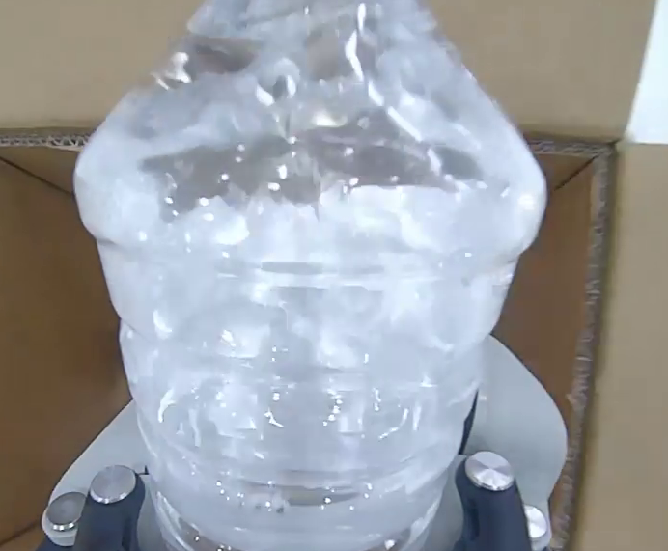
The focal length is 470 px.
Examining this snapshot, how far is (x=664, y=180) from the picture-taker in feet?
0.652

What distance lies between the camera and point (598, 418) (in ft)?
0.663

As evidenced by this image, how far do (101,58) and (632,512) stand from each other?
300mm

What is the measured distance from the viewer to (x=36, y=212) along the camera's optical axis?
0.267m

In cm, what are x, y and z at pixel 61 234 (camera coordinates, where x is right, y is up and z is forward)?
(-17.3, 2.4, 28.9)

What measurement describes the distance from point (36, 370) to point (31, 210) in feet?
0.311

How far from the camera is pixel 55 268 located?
284mm

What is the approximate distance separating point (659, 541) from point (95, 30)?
0.325 metres

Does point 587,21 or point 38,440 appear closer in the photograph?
point 587,21

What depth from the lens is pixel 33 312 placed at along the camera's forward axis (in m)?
0.265

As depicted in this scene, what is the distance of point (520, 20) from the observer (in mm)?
193

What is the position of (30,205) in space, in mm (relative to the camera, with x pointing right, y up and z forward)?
(-175, 39, 262)

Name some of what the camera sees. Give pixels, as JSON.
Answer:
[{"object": "clear water bottle", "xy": [309, 283]}]

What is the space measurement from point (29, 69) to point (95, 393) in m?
0.220

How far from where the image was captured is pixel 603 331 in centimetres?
20.4

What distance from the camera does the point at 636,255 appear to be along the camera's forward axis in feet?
0.653
